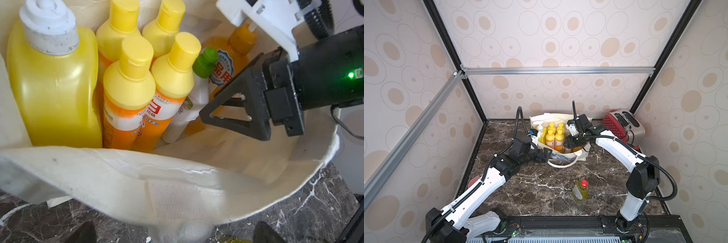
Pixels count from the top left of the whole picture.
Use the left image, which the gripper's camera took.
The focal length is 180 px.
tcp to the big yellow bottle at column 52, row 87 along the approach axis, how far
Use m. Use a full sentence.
Counting only the direction the gripper points, the big yellow bottle at column 52, row 87 is ahead of the jaw tips by 0.081 metres.
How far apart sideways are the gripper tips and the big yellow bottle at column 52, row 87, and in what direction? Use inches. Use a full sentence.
For the fingers to line up with the big yellow bottle at column 52, row 87, the hand should shift 3.8 inches to the left.
